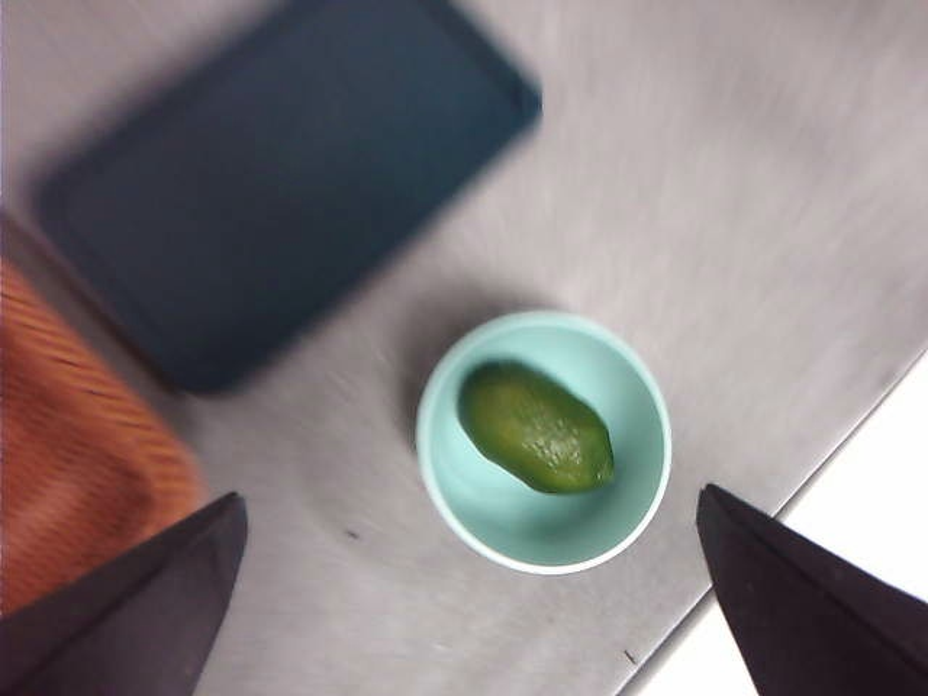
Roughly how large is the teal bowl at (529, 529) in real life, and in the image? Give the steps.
Physical size: about 12.4 cm
Edges: (543, 312), (543, 573)
Size in pixels = 573 - 312 = 261 px
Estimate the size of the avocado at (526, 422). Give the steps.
Physical size: about 9.1 cm
Edges: (464, 380), (611, 480)
Size in pixels = sqrt((611 - 464)^2 + (480 - 380)^2) = 178 px
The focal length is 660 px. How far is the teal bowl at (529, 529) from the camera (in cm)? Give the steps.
Distance from the camera = focal length * physical size / size in pixels = 660 * 12.4 / 261 = 31.4 cm
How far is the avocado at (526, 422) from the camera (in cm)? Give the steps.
Distance from the camera = focal length * physical size / size in pixels = 660 * 9.1 / 178 = 33.7 cm
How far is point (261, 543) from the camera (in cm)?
34.9
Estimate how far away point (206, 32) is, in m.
0.403
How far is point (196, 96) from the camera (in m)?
0.393
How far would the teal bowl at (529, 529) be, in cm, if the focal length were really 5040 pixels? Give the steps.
Distance from the camera = focal length * physical size / size in pixels = 5040 * 12.4 / 261 = 239.4 cm
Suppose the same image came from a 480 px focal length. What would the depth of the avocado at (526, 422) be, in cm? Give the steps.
Distance from the camera = focal length * physical size / size in pixels = 480 * 9.1 / 178 = 24.5 cm
